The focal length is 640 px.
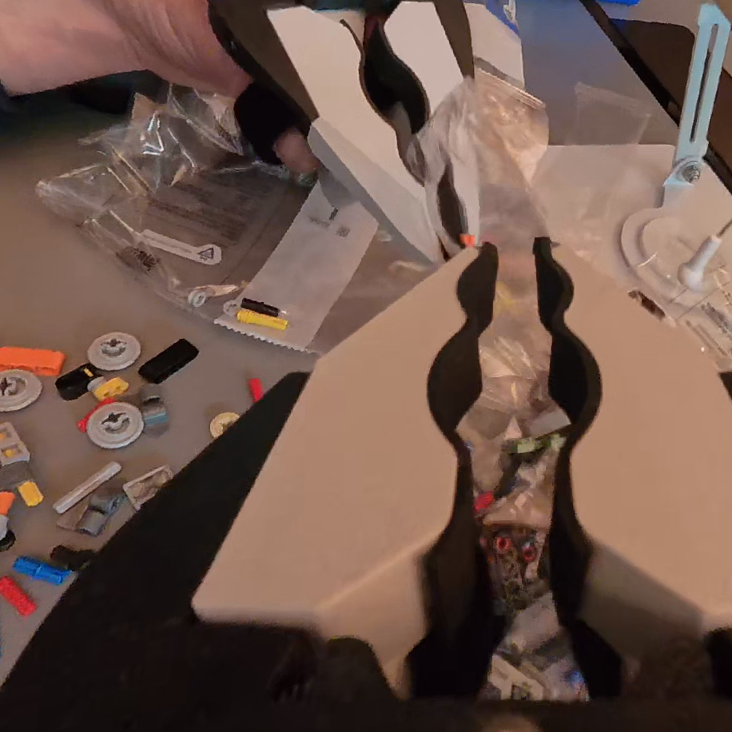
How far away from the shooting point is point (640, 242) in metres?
0.368

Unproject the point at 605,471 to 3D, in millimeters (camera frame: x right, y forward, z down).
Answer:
(30, 75, 13)

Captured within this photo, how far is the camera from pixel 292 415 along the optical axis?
0.302ft

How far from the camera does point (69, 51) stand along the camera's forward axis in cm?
29.9

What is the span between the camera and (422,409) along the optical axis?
0.292 feet

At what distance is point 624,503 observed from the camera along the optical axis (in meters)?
0.071

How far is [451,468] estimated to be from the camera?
0.261ft

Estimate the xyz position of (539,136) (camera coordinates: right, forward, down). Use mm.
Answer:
(54, 186, -71)

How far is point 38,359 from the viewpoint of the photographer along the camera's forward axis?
294mm

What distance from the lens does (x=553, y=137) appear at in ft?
1.412

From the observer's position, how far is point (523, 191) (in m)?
0.170
